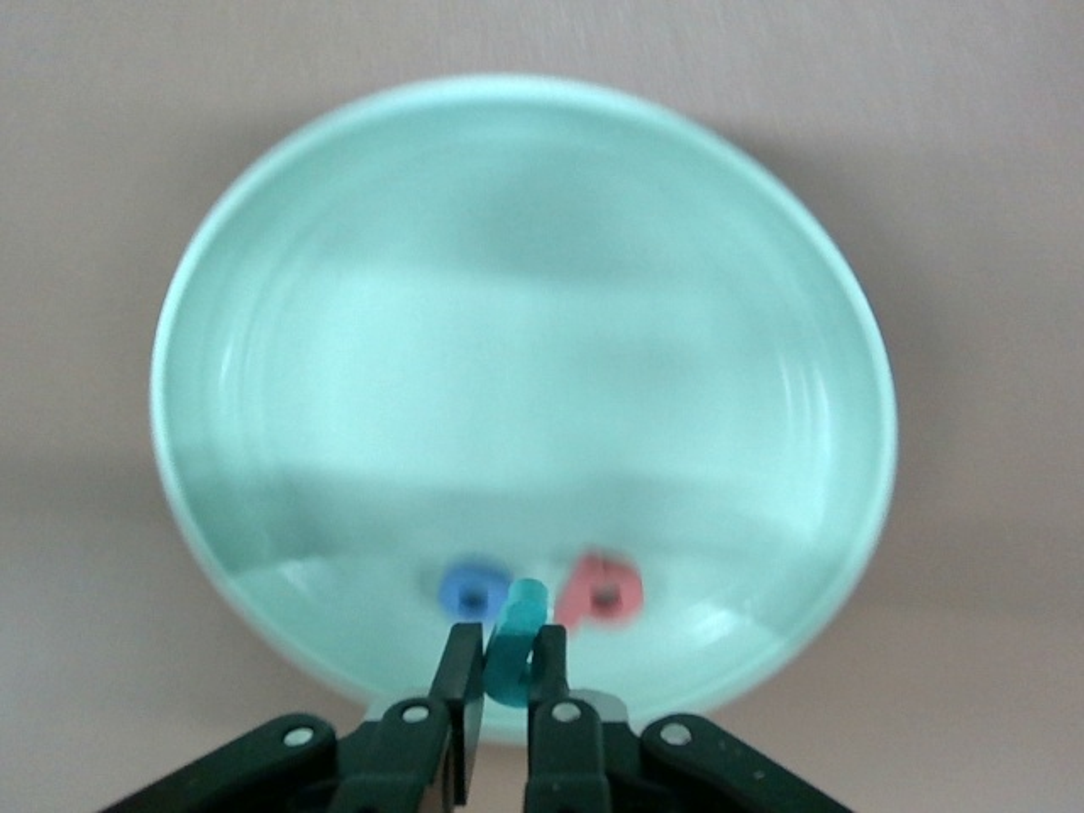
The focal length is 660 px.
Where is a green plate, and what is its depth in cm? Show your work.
Position in the image: (256, 254)
Endpoints: (151, 372), (896, 421)
Size in pixels = √((896 − 151)² + (421 − 372)²) = 747 px
Actual size ≈ 18.7 cm
Depth = focal length × actual size / size in pixels = 660 × 18.7 / 747 = 16.5 cm
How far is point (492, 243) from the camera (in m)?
0.170
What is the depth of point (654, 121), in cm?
13.6
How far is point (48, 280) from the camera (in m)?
0.185
